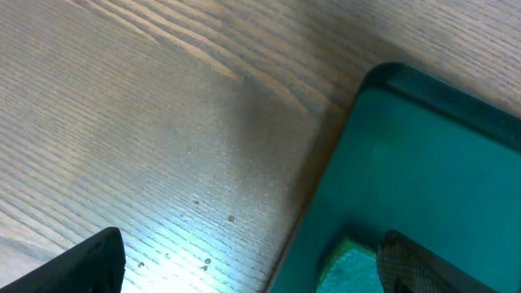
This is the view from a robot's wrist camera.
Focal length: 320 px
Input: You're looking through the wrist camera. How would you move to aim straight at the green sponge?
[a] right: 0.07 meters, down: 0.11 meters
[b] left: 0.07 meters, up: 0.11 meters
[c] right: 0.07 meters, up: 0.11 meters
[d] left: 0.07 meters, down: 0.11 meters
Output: a
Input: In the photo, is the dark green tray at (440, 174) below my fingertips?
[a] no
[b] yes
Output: a
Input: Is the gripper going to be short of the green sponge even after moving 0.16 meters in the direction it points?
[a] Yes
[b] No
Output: b
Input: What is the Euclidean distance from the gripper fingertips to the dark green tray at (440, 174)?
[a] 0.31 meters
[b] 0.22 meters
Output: b
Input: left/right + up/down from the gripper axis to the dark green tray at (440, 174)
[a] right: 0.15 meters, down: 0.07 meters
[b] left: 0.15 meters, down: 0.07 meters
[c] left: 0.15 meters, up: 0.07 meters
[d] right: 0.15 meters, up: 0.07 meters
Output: a
